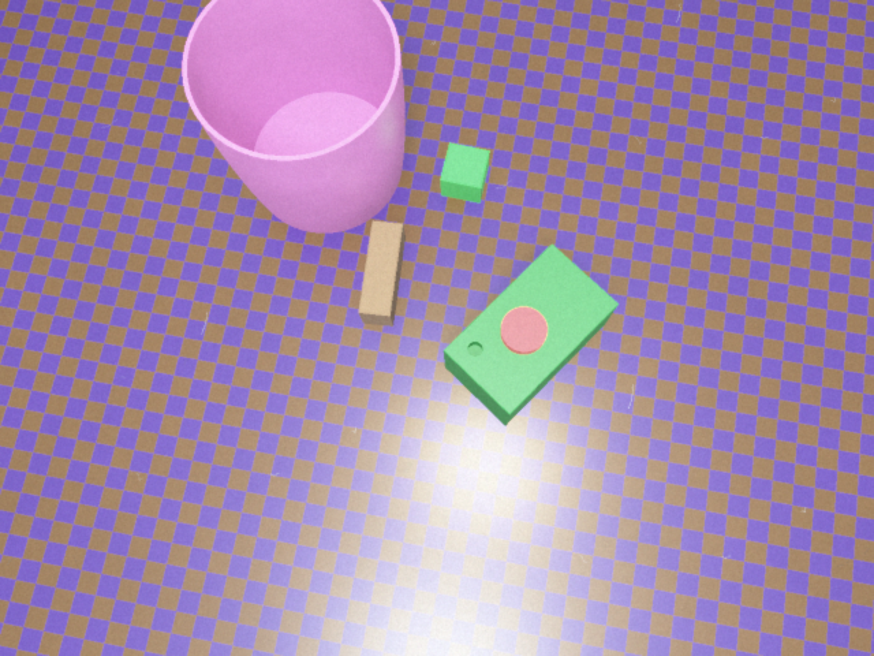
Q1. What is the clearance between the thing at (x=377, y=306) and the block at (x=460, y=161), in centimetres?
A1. 3.8 centimeters.

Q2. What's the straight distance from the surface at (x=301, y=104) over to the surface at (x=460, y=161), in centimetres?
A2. 12.3 centimeters.

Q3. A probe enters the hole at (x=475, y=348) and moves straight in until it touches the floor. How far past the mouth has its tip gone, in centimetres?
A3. 0.9 centimeters.

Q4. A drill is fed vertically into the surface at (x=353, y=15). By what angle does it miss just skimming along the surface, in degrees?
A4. 1 deg.

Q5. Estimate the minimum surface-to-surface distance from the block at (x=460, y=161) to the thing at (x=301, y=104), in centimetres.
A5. 2.7 centimeters.

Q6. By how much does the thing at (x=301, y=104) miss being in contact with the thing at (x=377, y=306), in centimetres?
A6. 0.9 centimeters.

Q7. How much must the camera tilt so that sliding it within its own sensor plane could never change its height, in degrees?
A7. 14 deg.

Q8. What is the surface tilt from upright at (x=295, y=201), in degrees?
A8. 3 deg.

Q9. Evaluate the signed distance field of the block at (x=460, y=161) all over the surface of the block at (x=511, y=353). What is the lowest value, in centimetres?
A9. 6.2 centimeters.

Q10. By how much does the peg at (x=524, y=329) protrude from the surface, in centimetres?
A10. 0.8 centimeters.

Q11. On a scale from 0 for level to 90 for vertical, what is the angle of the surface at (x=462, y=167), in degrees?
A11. 0 deg.

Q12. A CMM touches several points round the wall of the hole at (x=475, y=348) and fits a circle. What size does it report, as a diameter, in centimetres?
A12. 0.9 centimeters.

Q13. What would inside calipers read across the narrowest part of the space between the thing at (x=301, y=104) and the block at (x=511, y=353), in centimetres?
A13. 10.1 centimeters.

